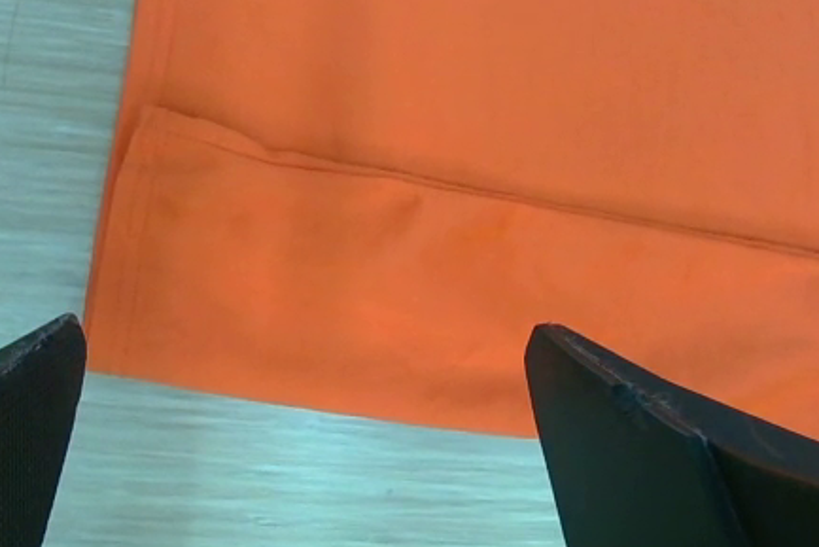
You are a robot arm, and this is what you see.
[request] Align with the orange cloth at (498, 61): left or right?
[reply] right
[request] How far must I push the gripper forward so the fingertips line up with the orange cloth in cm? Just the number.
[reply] 19.7
